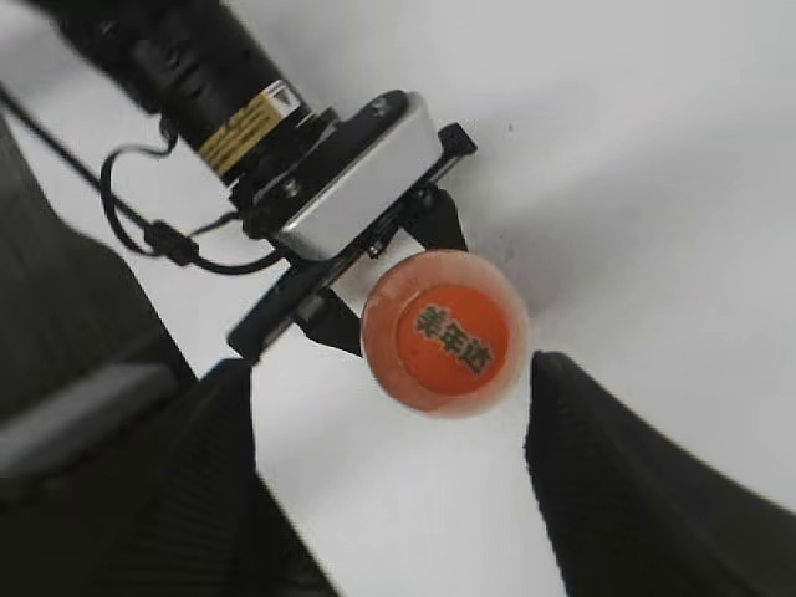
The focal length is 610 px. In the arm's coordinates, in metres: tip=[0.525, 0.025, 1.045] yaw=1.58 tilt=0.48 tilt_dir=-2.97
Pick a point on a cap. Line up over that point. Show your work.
Cap: pixel (448, 328)
Going straight down, the gripper lands at: (404, 377)
Error right in the picture ≈ 0.012 m
Error up in the picture ≈ 0.014 m
Picture right, in the arm's axes = (cos(yaw), sin(yaw)) = (cos(1.58), sin(1.58)) = (-0.009, 1.000)
Picture up, in the arm's axes = (-sin(yaw), cos(yaw)) = (-1.000, -0.009)
Move = error right * picture right + error up * picture up = 0.012 * (-0.009, 1.000) + 0.014 * (-1.000, -0.009) = (-0.014, 0.012) m
Goal = tip + move = (0.525, 0.025) + (-0.014, 0.012) = (0.511, 0.037) m
Distance to move = sqrt((-0.014)^2 + 0.012^2) = 0.018 m
Lined up before moving (within 0.02 m)? 0.018 < 0.02, so yes
